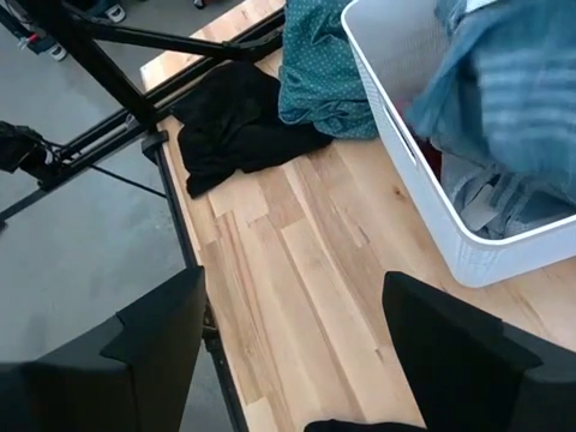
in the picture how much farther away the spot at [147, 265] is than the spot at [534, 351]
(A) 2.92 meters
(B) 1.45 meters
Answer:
(B) 1.45 meters
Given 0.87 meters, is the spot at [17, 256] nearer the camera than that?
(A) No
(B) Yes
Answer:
(A) No
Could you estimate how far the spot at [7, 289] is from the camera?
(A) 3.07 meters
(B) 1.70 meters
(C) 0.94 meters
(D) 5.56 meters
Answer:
(B) 1.70 meters
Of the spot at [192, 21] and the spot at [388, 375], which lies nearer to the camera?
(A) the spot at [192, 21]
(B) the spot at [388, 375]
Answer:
(B) the spot at [388, 375]
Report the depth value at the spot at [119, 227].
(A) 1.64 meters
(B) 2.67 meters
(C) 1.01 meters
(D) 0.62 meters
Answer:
(A) 1.64 meters
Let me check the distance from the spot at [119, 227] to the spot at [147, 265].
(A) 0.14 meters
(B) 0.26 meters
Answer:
(B) 0.26 meters
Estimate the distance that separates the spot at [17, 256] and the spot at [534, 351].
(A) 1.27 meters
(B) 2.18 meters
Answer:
(B) 2.18 meters
